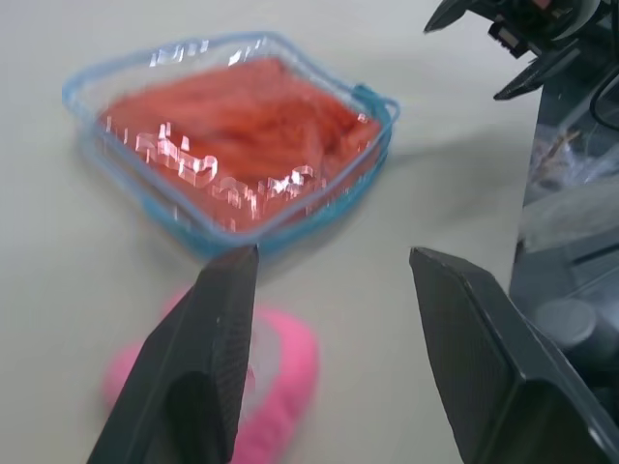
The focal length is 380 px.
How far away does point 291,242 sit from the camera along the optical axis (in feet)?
0.85

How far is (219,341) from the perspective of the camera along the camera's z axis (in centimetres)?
6.3

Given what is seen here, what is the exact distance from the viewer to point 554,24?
0.28m

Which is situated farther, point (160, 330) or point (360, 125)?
point (360, 125)

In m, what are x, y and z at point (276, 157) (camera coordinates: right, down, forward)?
(-0.024, -0.054, 0.272)

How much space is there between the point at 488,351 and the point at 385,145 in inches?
11.14

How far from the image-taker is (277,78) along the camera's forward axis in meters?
0.34

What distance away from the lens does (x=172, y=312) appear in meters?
0.07

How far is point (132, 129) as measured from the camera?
10.28 inches

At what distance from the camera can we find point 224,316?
67 mm

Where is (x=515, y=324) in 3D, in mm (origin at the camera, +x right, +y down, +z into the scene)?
(34, 15, 63)

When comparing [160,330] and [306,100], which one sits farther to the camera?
[306,100]

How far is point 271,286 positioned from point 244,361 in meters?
0.16

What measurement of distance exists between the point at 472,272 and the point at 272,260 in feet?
0.60

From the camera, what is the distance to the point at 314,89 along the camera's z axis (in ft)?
1.13

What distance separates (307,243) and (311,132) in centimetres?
9.2

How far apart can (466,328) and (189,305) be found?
1.98 inches

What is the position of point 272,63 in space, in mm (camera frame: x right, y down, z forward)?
(-35, -160, 357)

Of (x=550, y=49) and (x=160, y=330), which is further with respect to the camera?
(x=550, y=49)

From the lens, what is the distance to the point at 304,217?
0.860ft

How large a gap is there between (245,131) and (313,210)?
78 mm
